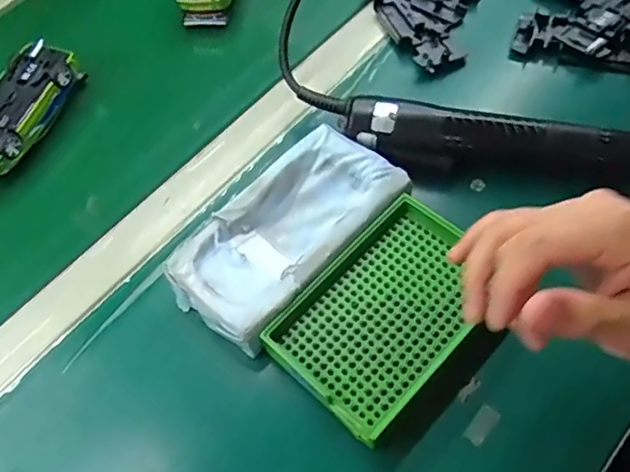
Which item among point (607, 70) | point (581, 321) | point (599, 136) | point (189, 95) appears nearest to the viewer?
point (581, 321)

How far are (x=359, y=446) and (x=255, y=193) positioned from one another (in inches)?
6.97

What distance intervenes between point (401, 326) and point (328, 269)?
0.188 feet

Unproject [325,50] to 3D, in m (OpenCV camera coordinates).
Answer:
(0.009, -0.160, 0.512)

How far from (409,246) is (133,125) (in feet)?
1.042

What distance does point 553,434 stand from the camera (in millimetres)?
337

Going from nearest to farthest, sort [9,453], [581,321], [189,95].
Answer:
[581,321]
[9,453]
[189,95]

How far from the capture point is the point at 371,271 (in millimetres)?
387

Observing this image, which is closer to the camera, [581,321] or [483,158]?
[581,321]

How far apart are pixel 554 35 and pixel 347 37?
167 millimetres

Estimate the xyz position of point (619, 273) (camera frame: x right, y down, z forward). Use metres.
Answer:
(0.123, 0.015, 0.247)

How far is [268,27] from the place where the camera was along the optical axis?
1.864 feet

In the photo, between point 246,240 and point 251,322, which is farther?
point 246,240

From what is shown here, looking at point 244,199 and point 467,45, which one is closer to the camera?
point 244,199

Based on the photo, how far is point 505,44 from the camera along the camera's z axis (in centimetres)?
49.4

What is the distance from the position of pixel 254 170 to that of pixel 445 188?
14.4cm

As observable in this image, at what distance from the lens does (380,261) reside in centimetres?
38.9

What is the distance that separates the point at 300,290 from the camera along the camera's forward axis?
36.8 centimetres

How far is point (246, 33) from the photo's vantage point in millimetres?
558

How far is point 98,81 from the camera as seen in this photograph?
562 millimetres

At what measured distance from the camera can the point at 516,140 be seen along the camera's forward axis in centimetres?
40.9

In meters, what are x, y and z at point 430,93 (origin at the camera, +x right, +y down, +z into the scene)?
(0.097, -0.120, 0.504)

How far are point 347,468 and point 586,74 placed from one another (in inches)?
13.92
